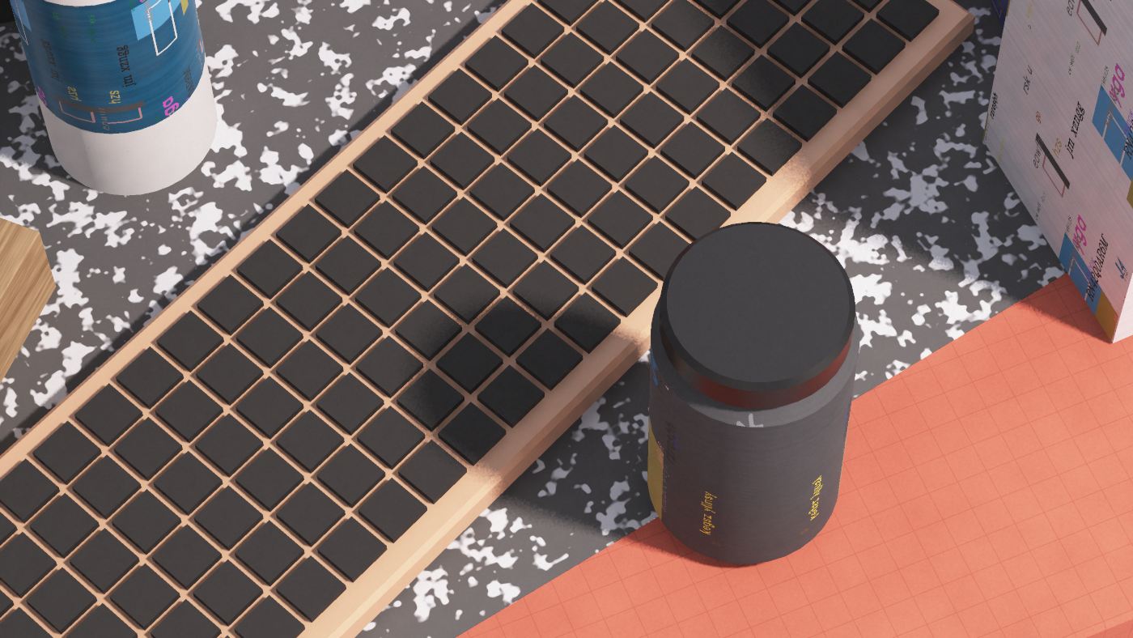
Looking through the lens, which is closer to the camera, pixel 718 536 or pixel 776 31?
pixel 718 536

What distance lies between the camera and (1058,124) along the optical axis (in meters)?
1.042

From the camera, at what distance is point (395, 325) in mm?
1064

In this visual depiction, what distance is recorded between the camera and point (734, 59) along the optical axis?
3.652 ft

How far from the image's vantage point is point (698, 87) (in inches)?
43.59

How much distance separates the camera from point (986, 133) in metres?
1.108

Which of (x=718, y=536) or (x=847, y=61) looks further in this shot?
(x=847, y=61)

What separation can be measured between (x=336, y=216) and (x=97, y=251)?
0.086 m

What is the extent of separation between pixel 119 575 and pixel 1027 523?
0.299 metres

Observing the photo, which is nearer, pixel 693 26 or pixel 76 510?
pixel 76 510

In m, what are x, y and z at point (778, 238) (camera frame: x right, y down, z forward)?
(0.064, -0.024, 0.953)

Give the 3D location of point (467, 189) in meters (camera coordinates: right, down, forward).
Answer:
(-0.034, -0.045, 1.091)

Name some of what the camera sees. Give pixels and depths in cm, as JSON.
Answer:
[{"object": "keyboard", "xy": [431, 311], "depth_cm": 106.4}]

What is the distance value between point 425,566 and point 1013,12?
10.53 inches

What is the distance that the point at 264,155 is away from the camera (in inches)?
43.92

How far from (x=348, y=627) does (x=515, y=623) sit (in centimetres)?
5.5

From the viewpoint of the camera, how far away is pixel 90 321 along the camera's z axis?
1.083 m

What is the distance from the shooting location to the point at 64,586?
101.5 centimetres
